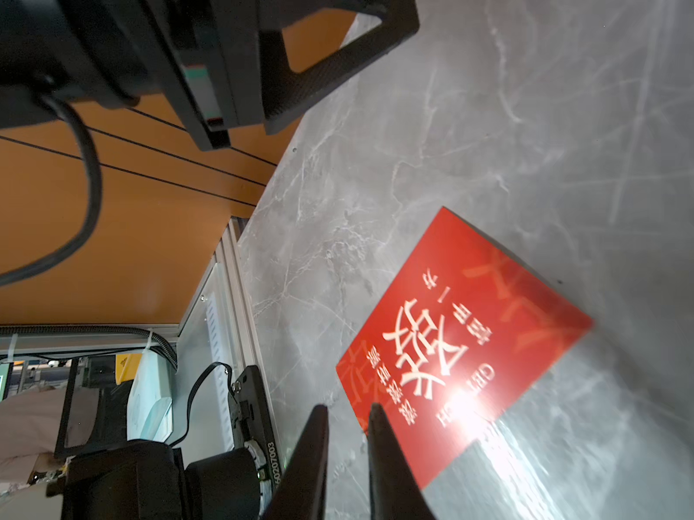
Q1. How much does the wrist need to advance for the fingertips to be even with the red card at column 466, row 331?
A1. 0.064 m

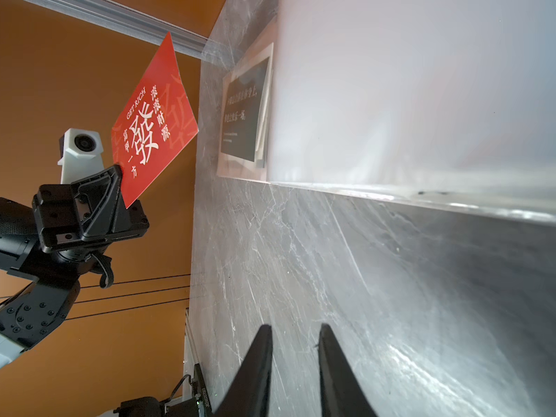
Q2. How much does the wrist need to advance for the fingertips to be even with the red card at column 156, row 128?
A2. 0.158 m

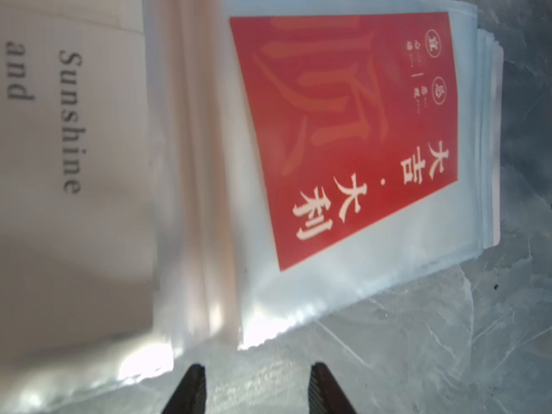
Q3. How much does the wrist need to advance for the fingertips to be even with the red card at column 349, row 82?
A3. 0.087 m

